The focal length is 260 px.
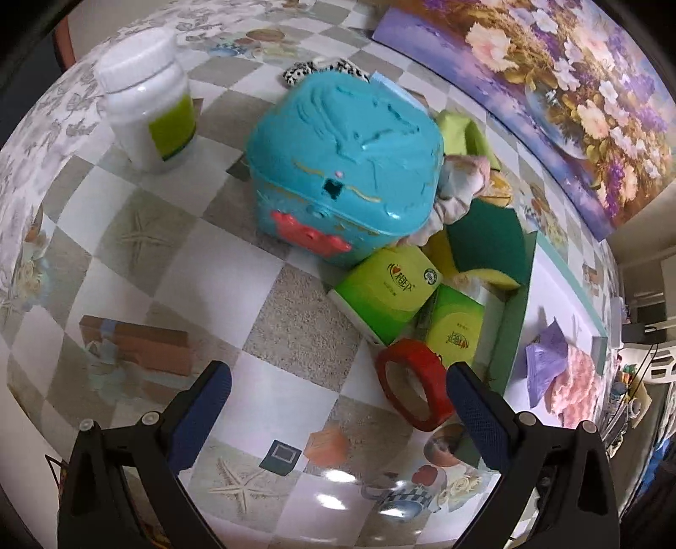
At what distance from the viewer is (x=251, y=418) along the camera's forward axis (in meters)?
0.141

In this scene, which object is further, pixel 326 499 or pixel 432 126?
pixel 326 499

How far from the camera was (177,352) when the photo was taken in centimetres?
13.5

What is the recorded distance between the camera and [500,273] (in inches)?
7.24

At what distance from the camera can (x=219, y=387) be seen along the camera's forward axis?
93 mm

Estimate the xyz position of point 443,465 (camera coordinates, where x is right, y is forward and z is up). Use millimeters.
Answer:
(90, 169, -147)

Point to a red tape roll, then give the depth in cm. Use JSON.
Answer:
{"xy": [412, 391], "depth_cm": 16.0}

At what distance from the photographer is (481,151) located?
17.7 centimetres

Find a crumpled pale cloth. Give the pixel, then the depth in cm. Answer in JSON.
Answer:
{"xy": [459, 190], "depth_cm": 11.8}

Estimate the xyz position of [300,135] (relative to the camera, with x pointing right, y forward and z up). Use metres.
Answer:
(-0.014, 0.085, 0.059)

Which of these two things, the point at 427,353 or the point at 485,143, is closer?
the point at 427,353

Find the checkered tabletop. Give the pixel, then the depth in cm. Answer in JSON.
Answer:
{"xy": [140, 270], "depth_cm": 13.5}

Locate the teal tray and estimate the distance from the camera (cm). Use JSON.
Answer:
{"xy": [513, 321], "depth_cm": 18.6}

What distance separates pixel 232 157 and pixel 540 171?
0.438 meters

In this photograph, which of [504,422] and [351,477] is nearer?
[504,422]

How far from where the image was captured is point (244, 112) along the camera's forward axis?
17.4cm

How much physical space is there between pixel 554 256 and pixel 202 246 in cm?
34.0

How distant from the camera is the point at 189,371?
0.445 ft

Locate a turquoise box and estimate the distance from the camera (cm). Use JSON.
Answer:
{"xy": [342, 169], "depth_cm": 8.7}

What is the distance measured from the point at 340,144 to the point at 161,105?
114 millimetres

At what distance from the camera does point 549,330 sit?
0.679 ft

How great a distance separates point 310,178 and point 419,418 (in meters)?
0.139

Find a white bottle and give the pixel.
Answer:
(148, 101)
